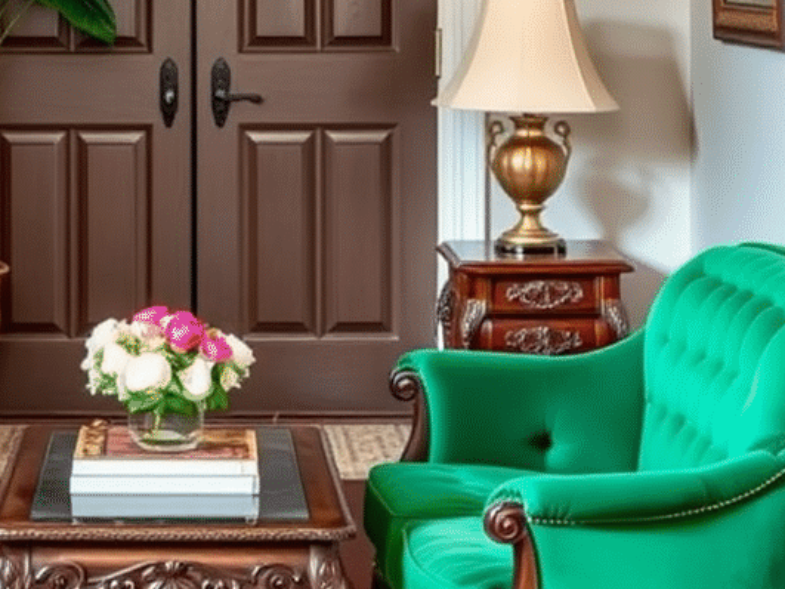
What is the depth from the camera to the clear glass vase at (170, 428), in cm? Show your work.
Edge pixels: (128, 429), (202, 429)
Real span across the line of sight ≈ 14.0 cm
Span in pixels = 202 - 128 = 74 px
Focal length ≈ 2180 px
Distance = focal length · real span / span in pixels = 2180 · 14.0 / 74 = 412.4 cm
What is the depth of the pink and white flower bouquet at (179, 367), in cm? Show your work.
Edge pixels: (83, 359), (254, 359)
Real span across the line of sight ≈ 31.5 cm
Span in pixels = 254 - 83 = 171 px
Distance = focal length · real span / span in pixels = 2180 · 31.5 / 171 = 401.6 cm
